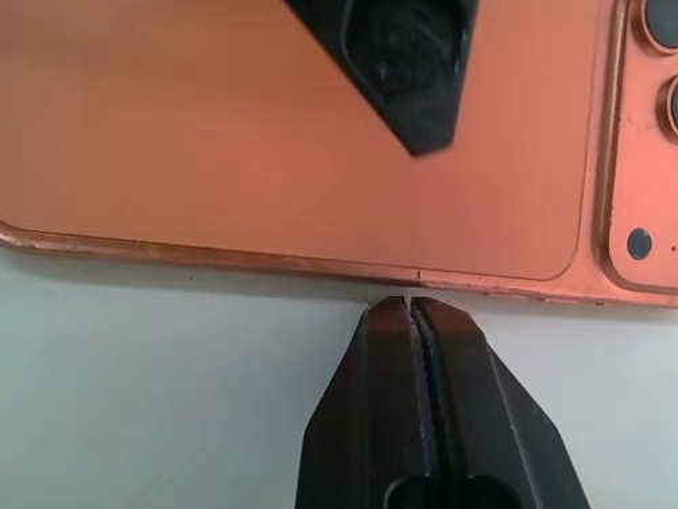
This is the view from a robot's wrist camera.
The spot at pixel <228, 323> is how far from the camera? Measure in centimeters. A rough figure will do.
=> 9 cm
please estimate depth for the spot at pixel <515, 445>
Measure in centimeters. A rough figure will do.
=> 6 cm
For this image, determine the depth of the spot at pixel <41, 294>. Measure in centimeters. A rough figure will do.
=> 9 cm
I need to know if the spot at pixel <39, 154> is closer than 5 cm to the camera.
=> no
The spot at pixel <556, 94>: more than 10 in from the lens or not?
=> no
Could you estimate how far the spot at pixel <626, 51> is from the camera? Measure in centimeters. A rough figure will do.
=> 11 cm
